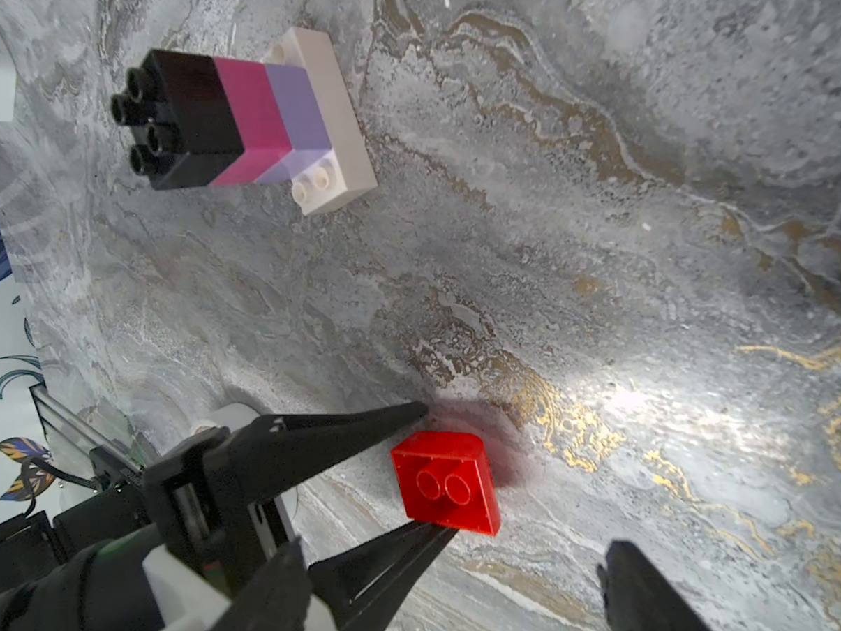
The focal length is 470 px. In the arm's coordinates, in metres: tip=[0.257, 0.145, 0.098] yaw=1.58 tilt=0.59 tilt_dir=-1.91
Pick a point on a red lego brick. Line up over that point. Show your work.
Red lego brick: at (441, 463)
Spot straight below the gripper: (600, 393)
Offset right in the picture ≈ -0.058 m
Offset up in the picture ≈ -0.038 m
Picture right, in the arm's axes = (cos(yaw), sin(yaw)) = (cos(1.58), sin(1.58)) = (-0.009, 1.000)
Picture up, in the arm's axes = (-sin(yaw), cos(yaw)) = (-1.000, -0.009)
Move = offset right · picture right + offset up · picture up = -0.058 · (-0.009, 1.000) + (-0.038) · (-1.000, -0.009) = (0.039, -0.058) m
New position = tip + move = (0.257, 0.145) + (0.039, -0.058) = (0.296, 0.087) m
Distance to move = √(0.039² + (-0.058)²) = 0.070 m
Lined up already (within 0.02 m)? 0.070 ≥ 0.02, so no
